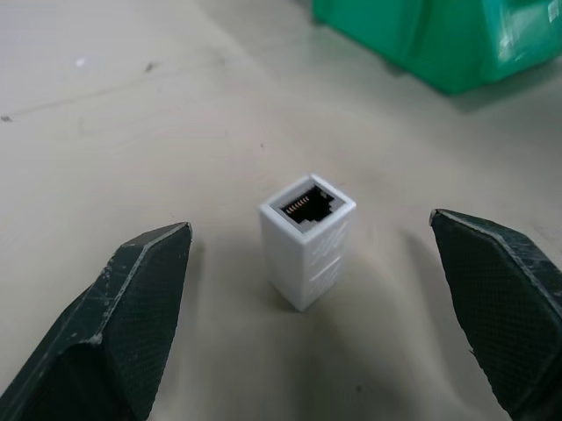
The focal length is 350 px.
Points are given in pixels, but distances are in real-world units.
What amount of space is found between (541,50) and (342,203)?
0.148 m

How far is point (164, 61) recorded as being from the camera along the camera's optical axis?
224 millimetres

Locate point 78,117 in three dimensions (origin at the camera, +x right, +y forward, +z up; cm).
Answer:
(-10.9, 18.4, 5.1)

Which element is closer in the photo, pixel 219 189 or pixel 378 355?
pixel 378 355

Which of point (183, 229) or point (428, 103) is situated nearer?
point (183, 229)

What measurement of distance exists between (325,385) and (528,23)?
17.7 centimetres

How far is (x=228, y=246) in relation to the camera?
0.118 meters

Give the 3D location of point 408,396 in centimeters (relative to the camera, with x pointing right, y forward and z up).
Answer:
(3.2, 8.8, -4.7)

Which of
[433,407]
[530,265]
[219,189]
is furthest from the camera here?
[219,189]

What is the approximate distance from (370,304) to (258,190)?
59 millimetres

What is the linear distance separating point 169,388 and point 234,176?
0.266 ft

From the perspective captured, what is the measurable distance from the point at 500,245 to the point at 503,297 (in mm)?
11

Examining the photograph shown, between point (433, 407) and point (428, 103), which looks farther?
point (428, 103)

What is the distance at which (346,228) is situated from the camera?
0.095 metres

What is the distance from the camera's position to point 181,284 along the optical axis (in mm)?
89

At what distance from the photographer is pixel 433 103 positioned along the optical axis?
0.174 m

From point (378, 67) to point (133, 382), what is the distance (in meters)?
0.203

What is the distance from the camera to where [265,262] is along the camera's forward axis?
0.115 metres

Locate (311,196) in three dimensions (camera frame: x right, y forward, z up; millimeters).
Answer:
(8, 96, 4)

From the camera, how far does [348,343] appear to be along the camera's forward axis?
0.098 meters

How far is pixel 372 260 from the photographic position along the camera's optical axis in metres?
0.115

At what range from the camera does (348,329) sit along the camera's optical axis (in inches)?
3.96

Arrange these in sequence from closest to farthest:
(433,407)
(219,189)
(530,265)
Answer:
1. (530,265)
2. (433,407)
3. (219,189)
